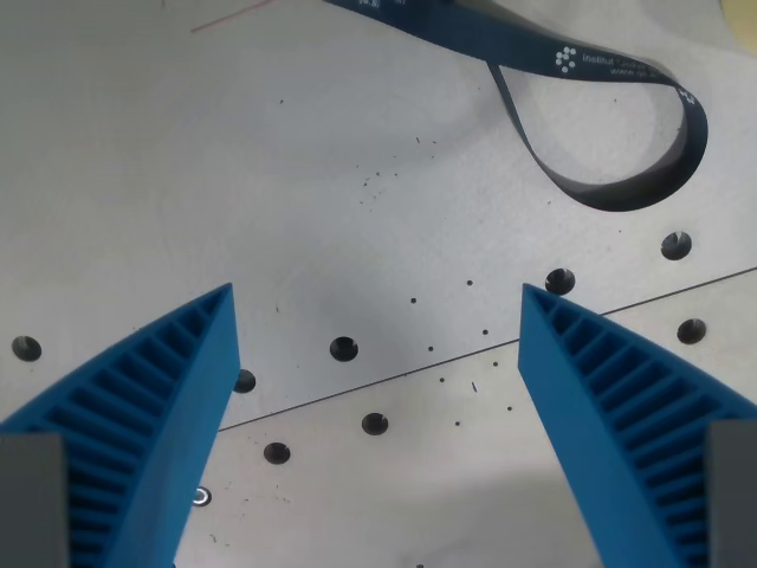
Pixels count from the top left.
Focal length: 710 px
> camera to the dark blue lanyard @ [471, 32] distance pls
37.4 cm from the camera.
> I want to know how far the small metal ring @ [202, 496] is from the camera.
Around 50.3 cm.
